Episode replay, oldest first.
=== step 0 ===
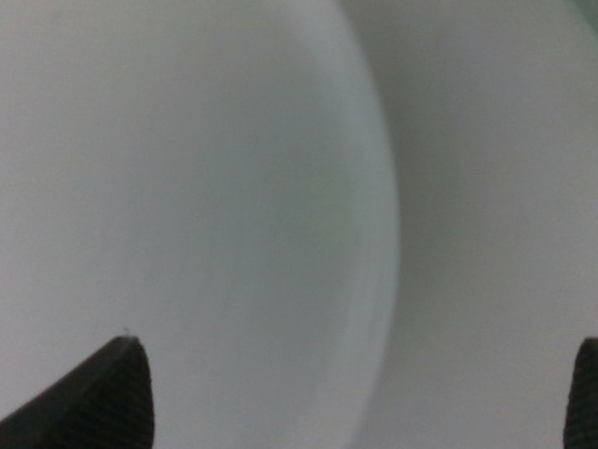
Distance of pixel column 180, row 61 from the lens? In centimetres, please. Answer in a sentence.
That's 18.6 cm.

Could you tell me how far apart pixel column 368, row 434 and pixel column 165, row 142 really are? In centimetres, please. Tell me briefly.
Straight line: 9.7 cm.

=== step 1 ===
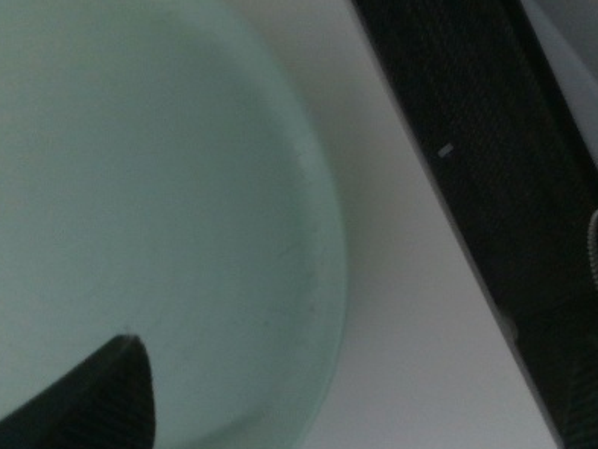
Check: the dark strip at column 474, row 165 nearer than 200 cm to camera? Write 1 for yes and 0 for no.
1

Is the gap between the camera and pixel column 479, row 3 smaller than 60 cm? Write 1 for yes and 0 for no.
0

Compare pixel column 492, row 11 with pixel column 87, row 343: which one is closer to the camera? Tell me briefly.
Closer: pixel column 87, row 343

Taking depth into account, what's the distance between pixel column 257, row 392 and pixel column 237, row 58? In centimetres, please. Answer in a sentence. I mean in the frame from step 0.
I'd say 9.2 cm.

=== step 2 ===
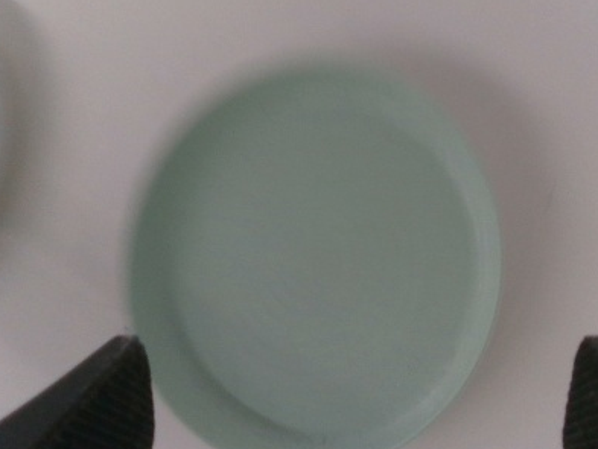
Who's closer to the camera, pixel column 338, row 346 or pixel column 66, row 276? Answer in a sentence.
Pixel column 338, row 346 is closer.

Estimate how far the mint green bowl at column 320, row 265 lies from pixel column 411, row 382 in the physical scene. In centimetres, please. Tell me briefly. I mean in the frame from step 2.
About 7.4 cm apart.

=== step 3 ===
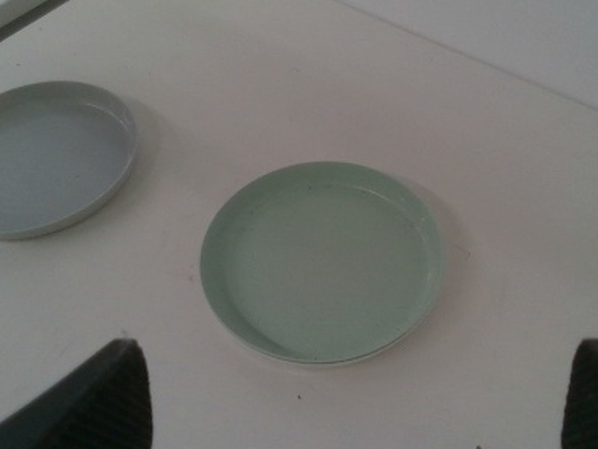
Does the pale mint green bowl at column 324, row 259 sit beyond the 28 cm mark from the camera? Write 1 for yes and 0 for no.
1

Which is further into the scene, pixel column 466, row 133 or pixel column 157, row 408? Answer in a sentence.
Pixel column 466, row 133 is the more distant one.

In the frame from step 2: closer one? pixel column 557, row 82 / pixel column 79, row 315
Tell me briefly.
Pixel column 557, row 82, it seems.

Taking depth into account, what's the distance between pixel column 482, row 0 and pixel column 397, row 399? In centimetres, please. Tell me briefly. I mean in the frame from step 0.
Close to 10.5 cm.

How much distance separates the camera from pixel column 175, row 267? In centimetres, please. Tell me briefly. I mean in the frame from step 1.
22.4 cm.

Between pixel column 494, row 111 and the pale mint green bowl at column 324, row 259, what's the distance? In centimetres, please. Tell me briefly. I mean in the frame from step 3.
Just about 22.7 cm.

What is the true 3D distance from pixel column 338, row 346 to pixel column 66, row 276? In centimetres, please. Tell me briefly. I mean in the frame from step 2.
Approximately 17.5 cm.

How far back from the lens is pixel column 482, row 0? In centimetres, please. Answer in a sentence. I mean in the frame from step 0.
Pixel column 482, row 0 sits about 16.8 cm away.

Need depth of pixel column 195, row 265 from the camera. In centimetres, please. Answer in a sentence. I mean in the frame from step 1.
I'd estimate 22.3 cm.

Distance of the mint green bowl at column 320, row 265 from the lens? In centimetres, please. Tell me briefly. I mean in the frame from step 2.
35.3 cm, roughly.

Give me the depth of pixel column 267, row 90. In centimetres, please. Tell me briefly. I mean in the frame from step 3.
Close to 67.2 cm.

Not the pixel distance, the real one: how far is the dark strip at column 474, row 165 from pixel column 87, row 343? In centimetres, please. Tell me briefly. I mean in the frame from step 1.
Best guess: 81.5 cm.

